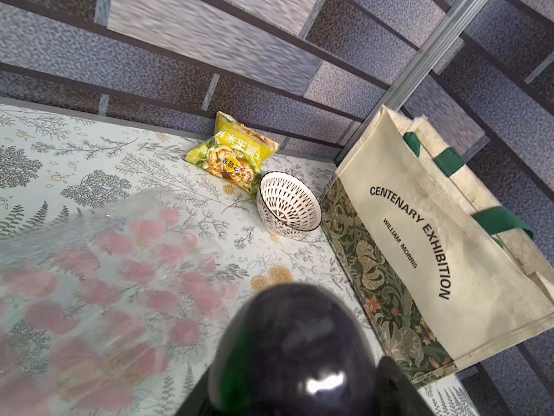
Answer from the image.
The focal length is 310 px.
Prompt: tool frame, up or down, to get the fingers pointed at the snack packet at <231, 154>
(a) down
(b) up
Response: a

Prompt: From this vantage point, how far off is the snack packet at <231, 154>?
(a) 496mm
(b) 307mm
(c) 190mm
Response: a

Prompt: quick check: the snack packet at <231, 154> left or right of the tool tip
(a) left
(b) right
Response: a

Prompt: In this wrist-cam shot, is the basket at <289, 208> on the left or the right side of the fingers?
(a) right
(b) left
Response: b

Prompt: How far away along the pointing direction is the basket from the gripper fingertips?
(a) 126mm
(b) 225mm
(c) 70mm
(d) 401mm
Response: d

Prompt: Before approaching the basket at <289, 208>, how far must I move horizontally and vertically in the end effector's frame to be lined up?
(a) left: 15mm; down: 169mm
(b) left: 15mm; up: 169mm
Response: a

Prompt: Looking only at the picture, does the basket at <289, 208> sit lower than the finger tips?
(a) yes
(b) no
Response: b

